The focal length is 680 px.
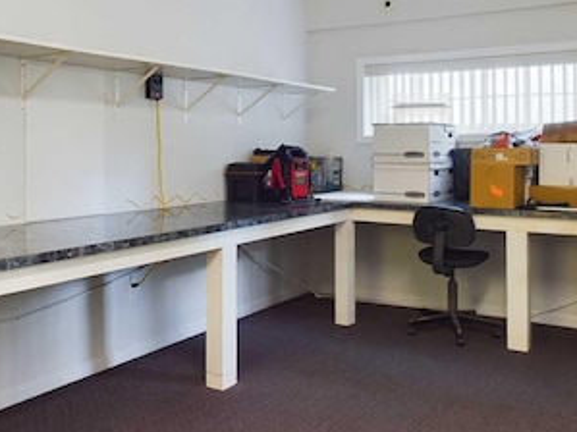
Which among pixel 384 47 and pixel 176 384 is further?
pixel 384 47

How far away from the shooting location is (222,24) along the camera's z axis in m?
4.38

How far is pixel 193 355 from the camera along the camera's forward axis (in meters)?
3.89

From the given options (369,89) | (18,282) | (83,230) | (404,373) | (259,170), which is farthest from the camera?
(369,89)

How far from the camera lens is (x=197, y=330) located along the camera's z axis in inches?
170

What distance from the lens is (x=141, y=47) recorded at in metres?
3.75

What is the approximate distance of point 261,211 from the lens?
3.81m

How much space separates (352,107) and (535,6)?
57.8 inches

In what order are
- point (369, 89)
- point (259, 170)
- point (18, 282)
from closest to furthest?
point (18, 282) < point (259, 170) < point (369, 89)

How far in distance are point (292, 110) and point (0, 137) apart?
257cm

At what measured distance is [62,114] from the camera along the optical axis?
131 inches

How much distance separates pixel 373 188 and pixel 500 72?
1182mm

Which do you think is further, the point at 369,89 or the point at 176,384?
the point at 369,89

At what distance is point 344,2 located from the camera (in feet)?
16.7

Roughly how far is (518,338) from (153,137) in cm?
238

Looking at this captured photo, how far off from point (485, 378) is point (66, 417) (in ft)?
6.63

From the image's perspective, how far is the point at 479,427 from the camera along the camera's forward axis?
2954 mm

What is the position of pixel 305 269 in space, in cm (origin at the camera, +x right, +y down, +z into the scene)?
(13, 40, 535)

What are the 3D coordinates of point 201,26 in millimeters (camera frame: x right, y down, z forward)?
(-550, -1204, 4193)

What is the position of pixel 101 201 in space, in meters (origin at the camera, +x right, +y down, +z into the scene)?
(-0.99, -0.08, 3.58)

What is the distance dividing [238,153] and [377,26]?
4.82 ft

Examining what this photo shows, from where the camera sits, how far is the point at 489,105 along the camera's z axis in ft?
15.5

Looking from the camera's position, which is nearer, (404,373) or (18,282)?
(18,282)
